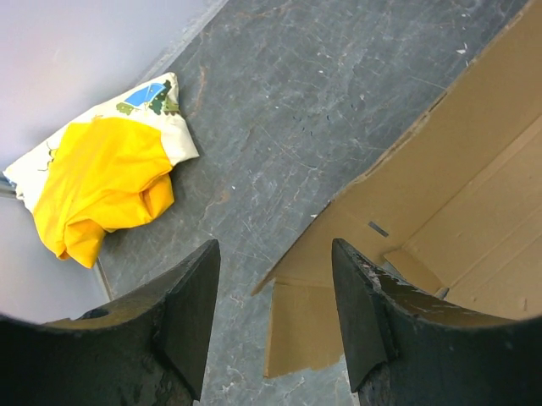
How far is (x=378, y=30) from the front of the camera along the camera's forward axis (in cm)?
39.5

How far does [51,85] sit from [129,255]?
11.26 inches

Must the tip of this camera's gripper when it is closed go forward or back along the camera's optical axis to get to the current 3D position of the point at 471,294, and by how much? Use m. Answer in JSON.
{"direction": "forward", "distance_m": 0.157}

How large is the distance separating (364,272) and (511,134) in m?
0.283

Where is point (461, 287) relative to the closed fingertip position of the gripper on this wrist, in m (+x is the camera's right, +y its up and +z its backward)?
(0.178, -0.061, -0.162)

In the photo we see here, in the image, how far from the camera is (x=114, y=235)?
1.808ft

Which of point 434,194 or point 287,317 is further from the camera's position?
point 434,194

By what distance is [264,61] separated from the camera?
46.6cm

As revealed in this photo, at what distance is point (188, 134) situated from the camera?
0.492m

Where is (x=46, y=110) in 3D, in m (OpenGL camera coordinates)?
(-0.370, 0.148, -0.525)

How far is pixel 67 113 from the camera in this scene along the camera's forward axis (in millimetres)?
547

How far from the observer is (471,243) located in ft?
1.031

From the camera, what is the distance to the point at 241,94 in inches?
18.71

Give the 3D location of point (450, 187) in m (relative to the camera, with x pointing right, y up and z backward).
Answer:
(0.161, 0.014, -0.302)

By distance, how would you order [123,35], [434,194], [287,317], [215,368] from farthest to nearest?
[123,35]
[215,368]
[434,194]
[287,317]

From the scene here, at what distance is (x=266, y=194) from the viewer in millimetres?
430

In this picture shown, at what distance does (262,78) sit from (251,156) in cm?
11.3

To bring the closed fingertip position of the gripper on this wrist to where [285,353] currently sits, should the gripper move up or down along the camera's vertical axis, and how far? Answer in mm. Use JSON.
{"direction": "down", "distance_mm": 81}

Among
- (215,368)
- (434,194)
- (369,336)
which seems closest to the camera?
(369,336)

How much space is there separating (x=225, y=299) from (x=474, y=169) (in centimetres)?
32.2

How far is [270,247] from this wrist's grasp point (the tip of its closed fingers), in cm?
26.8

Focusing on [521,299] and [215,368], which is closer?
[521,299]

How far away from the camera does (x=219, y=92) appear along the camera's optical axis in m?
0.495

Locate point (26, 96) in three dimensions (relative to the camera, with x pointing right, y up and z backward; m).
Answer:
(-0.378, 0.160, -0.494)

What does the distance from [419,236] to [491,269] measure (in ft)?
0.224

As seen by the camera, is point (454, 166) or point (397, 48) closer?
point (454, 166)

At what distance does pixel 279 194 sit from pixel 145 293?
33.6 cm
